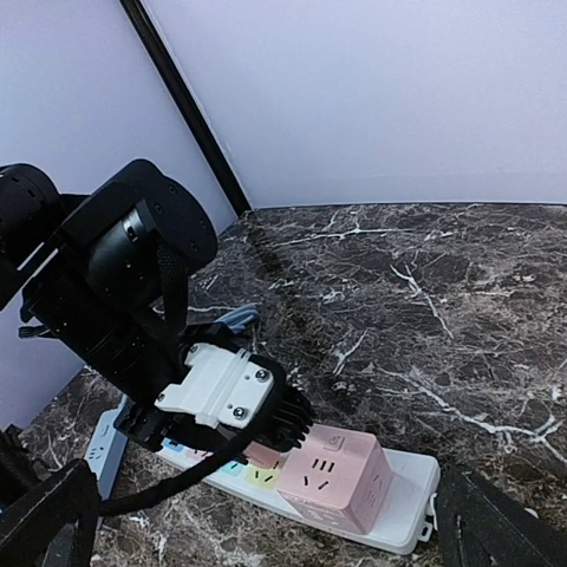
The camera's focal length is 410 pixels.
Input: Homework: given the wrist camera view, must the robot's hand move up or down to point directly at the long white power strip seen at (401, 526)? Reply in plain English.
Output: Down, toward the long white power strip seen at (401, 526).
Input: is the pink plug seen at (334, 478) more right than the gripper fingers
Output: Yes.
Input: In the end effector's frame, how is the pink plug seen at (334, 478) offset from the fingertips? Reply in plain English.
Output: In the end effector's own frame, reaching the pink plug seen at (334, 478) takes a move of 44 mm right, 134 mm down and 104 mm forward.
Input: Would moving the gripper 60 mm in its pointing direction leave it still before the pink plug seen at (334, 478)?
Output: Yes.
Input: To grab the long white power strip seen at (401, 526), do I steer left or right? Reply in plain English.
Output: For the long white power strip seen at (401, 526), it's right.
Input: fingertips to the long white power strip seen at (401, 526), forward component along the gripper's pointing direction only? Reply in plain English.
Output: Roughly 86 mm ahead of the tips.
